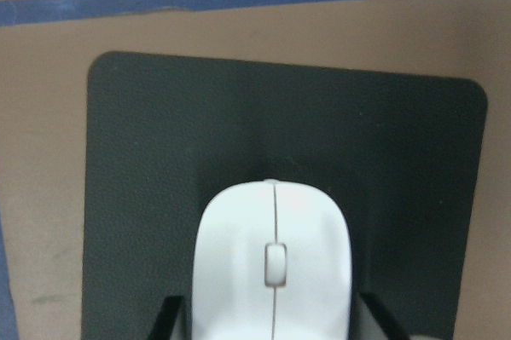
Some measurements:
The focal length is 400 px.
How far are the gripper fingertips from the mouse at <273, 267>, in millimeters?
~34 mm
